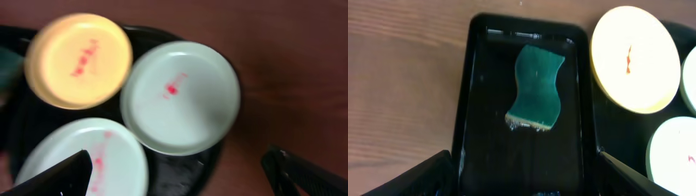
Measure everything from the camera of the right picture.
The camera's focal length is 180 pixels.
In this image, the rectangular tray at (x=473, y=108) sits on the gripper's left.
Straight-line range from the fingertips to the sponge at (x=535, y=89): 16.9 cm.
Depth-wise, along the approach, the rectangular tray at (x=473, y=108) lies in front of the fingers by 15.9 cm.
